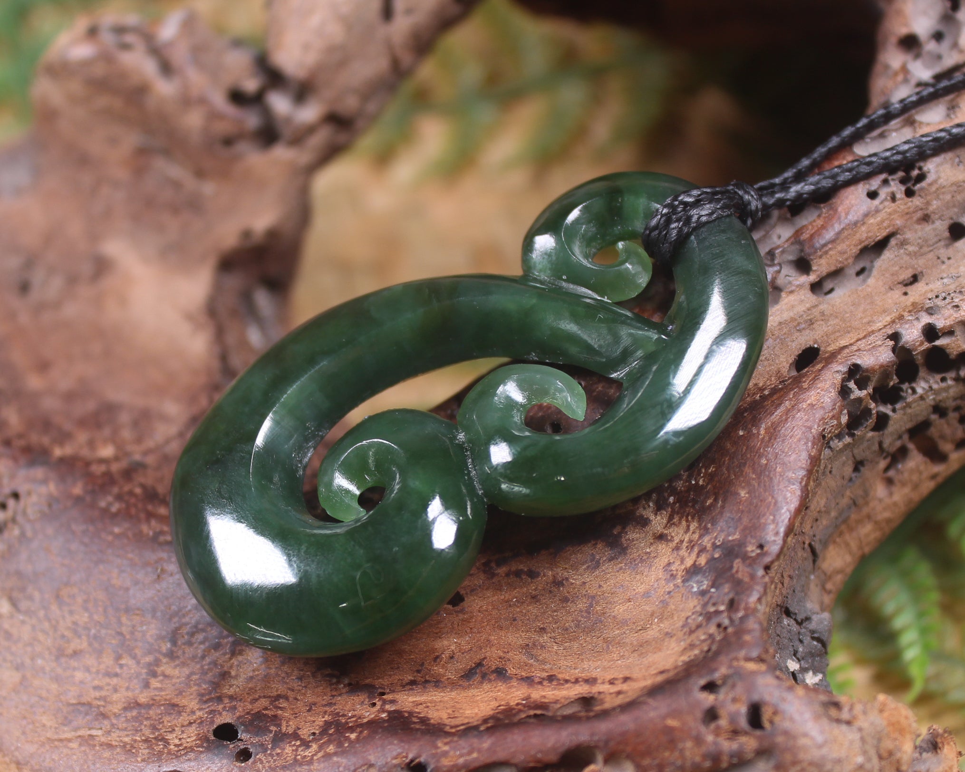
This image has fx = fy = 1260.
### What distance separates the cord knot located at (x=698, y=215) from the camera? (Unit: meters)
approx. 0.093 m

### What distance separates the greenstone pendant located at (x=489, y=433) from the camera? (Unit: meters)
approx. 0.089 m

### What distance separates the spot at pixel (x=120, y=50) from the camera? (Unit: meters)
approx. 0.127 m

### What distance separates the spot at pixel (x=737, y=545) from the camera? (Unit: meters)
approx. 0.087 m

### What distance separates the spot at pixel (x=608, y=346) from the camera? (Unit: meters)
approx. 0.092 m

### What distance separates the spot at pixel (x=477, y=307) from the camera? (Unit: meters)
approx. 0.094 m

